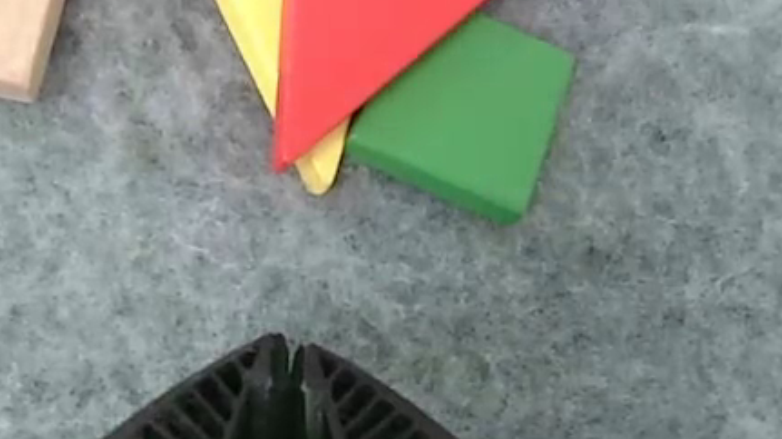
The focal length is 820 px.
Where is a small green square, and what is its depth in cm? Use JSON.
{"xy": [461, 127], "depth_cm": 15.4}
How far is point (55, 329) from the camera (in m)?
0.14
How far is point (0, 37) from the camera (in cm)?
14.2
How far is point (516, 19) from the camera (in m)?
0.17
